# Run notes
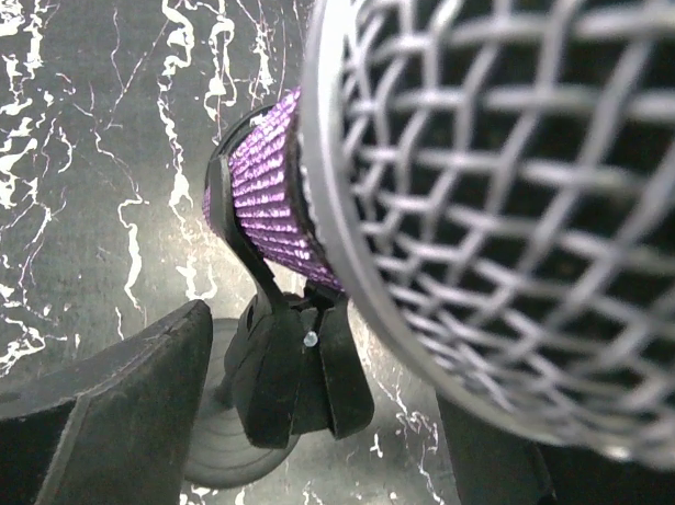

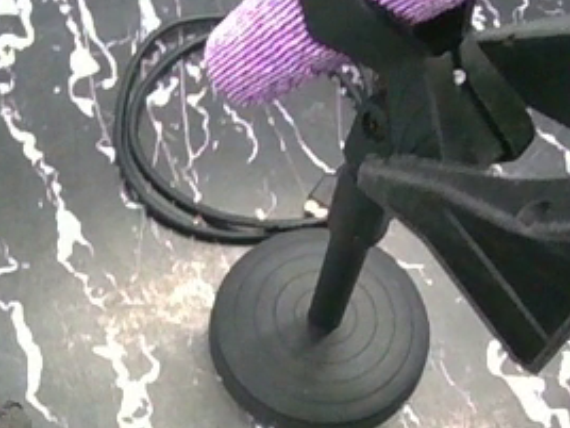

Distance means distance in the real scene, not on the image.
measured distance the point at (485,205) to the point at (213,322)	9 in.
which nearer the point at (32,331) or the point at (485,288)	The point at (485,288).
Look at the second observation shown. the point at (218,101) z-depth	21 in.
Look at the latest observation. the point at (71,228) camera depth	19 in.
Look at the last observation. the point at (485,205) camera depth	9 in.
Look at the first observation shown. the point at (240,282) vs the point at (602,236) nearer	The point at (602,236).
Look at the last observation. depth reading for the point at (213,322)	18 in.
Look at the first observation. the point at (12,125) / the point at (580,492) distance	16 in.
